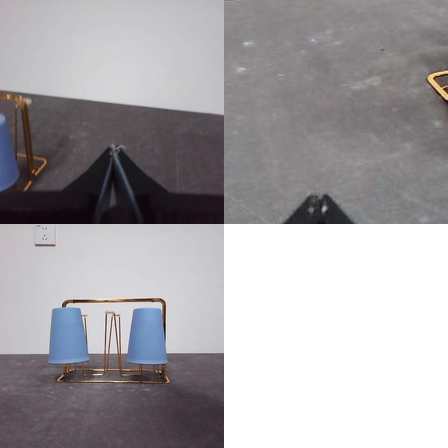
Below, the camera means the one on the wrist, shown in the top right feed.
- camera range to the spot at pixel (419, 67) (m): 0.464
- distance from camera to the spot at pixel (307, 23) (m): 0.585
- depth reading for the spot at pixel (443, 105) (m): 0.400
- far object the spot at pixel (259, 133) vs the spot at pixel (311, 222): spot at pixel (259, 133)
